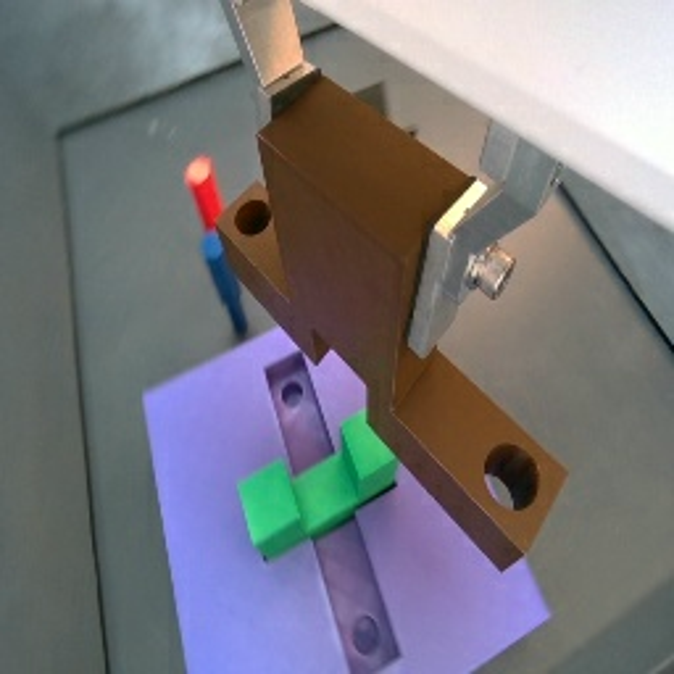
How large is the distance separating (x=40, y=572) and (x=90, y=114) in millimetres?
432

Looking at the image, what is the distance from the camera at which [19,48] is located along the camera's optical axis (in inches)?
19.64

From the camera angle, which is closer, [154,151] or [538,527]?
[538,527]

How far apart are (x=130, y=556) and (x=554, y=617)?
343mm

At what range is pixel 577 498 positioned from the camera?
345mm

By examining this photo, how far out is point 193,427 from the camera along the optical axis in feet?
1.066

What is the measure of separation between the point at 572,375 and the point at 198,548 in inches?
13.65

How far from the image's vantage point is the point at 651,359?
38.8 cm

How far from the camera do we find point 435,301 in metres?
0.131

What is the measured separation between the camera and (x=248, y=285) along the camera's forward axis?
0.822 feet

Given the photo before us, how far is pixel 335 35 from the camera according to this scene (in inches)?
23.07

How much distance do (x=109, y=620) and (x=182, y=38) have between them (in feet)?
1.692

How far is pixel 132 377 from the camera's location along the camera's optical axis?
403mm

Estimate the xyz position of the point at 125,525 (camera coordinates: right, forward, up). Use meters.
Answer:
(-0.176, 0.353, -0.120)

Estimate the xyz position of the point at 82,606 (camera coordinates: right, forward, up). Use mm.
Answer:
(-191, 316, -155)

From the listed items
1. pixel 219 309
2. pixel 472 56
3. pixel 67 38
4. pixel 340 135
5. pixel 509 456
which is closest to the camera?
pixel 472 56

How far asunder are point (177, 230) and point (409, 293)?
0.399 metres

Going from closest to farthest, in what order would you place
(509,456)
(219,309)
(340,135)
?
(340,135) < (509,456) < (219,309)

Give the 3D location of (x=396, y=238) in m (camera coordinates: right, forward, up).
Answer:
(0.020, 0.122, 0.022)

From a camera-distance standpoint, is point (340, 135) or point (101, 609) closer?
point (340, 135)

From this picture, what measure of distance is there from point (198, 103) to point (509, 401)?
469 mm

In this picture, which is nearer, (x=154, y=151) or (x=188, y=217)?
(x=188, y=217)

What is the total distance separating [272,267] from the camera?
223 mm
